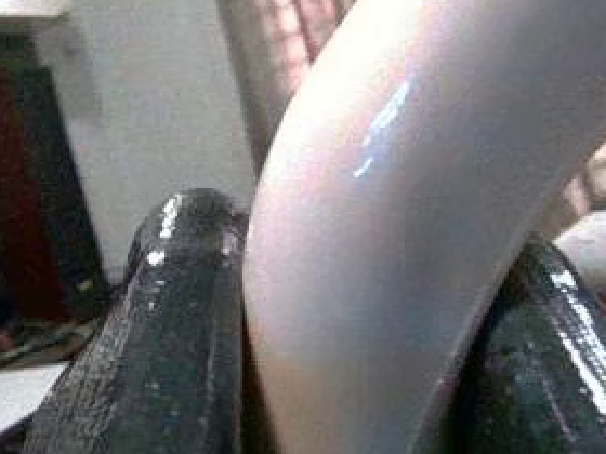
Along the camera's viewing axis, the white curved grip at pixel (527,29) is 6.3 cm out.
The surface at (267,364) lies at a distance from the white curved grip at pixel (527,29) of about 3.2 cm.
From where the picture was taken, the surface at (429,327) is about 6.7 cm away.
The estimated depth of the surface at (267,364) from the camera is 7.0 cm.
